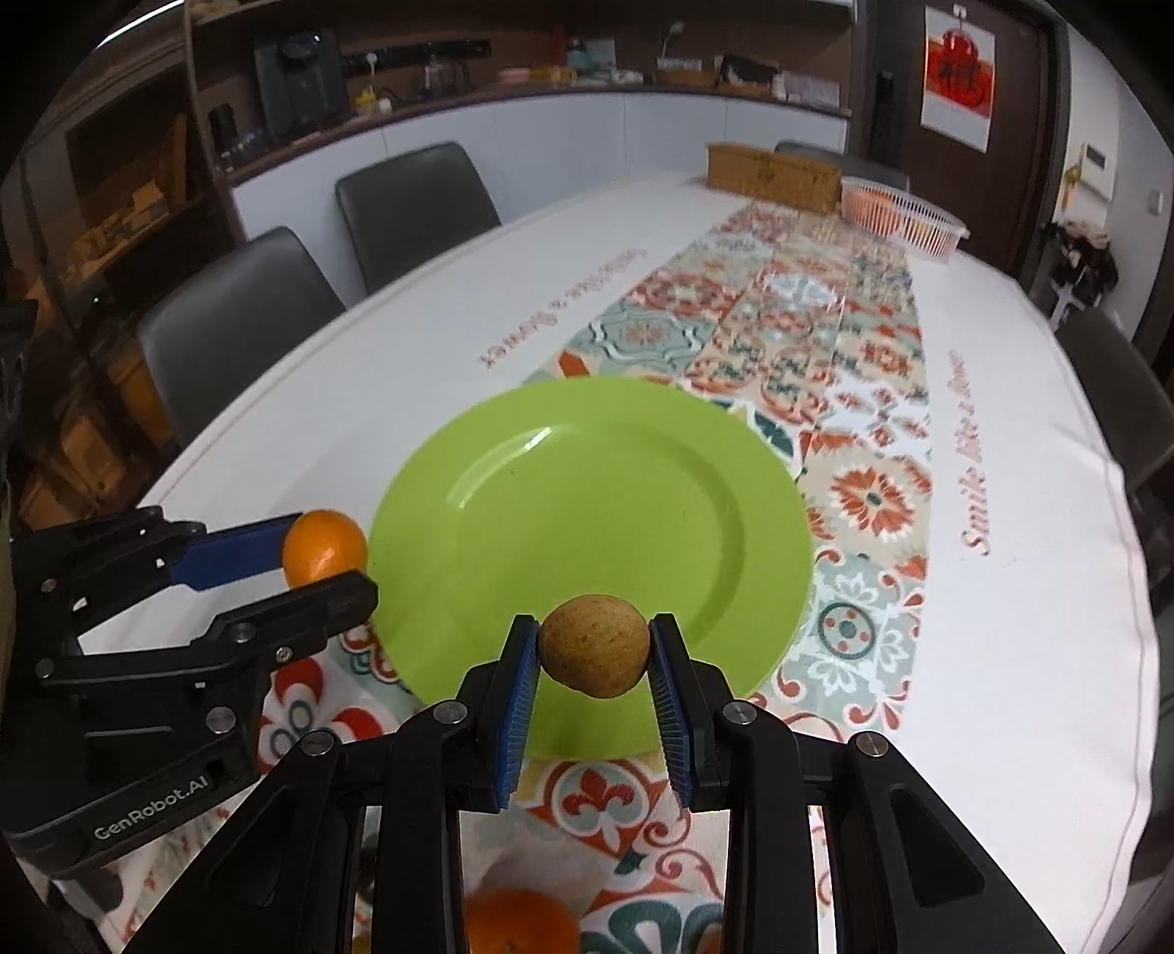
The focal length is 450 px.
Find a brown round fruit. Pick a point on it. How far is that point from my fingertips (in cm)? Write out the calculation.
Where the fingertips would meet: pixel (597, 629), depth ≈ 12.9 cm
Brown round fruit: pixel (595, 646), depth ≈ 10.5 cm
Forward = object depth − fingertip depth = 10.5 − 12.9 = -2.4 cm
Right of the fingertips ≈ -0.1 cm
Down from the fingertips ≈ -0.3 cm
Distance = √(forward² + right² + down²) = √((-2.4)² + (-0.1)² + (-0.3)²) = 2.4 cm
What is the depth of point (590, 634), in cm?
10.6
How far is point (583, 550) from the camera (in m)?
0.220
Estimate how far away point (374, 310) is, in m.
0.432
